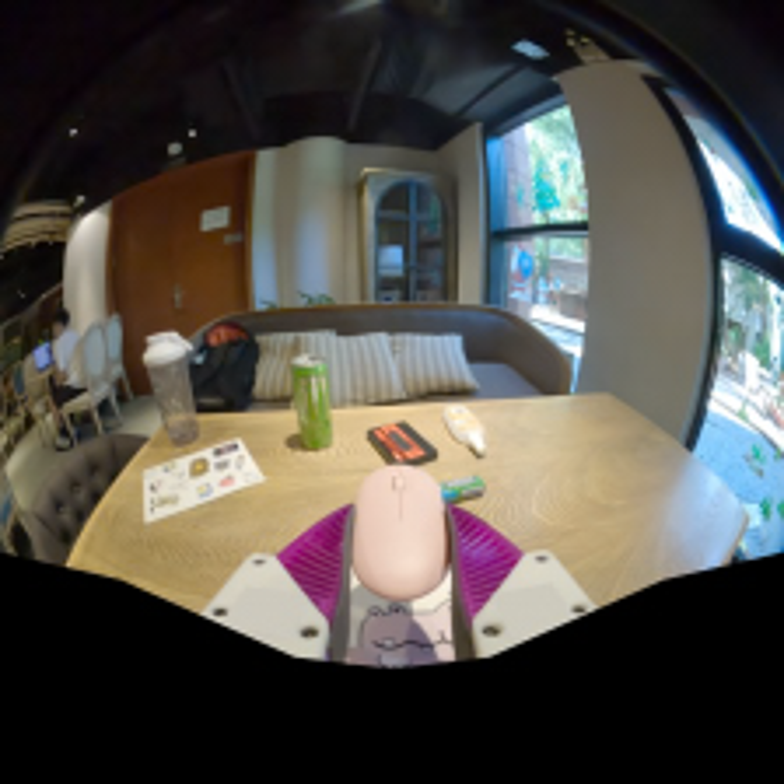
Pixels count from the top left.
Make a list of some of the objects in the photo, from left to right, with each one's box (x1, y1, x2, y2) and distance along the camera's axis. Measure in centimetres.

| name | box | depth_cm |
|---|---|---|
| sticker sheet | [144, 438, 266, 525] | 43.5 |
| clear shaker bottle | [144, 332, 200, 448] | 42.7 |
| black backpack | [189, 322, 259, 413] | 119.3 |
| gray sofa | [217, 304, 570, 402] | 151.0 |
| striped pillow | [252, 332, 308, 402] | 126.9 |
| green drink can | [290, 354, 332, 452] | 45.6 |
| striped pillow | [298, 332, 406, 410] | 128.3 |
| sticker sheet | [346, 570, 455, 668] | 21.2 |
| black and orange case | [368, 424, 438, 466] | 50.4 |
| striped pillow | [388, 332, 480, 399] | 130.8 |
| green battery | [441, 476, 486, 504] | 38.8 |
| white plastic tube | [444, 406, 486, 458] | 55.8 |

